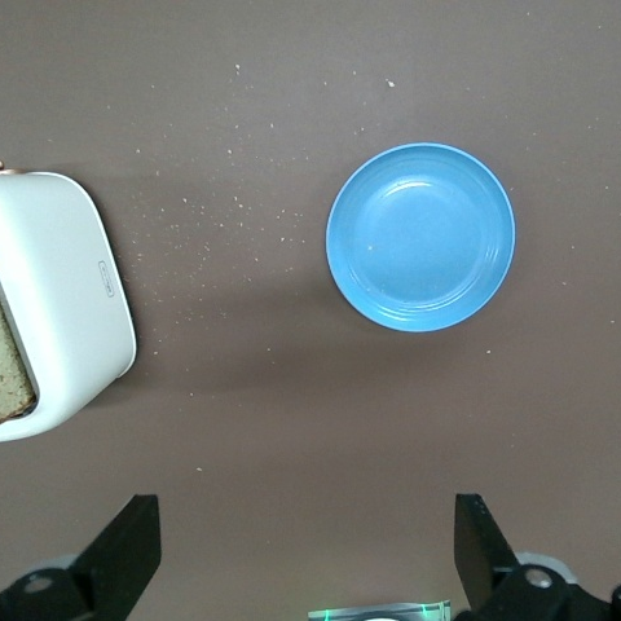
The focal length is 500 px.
A crop window starts centred on the image; to move it farther from the toaster, should it slide left or right?
Answer:
right
One statement says the blue plate located at x=421, y=223 is right of the image centre; another says it is left. Which should be accepted, the second or the first?
Answer:
the first
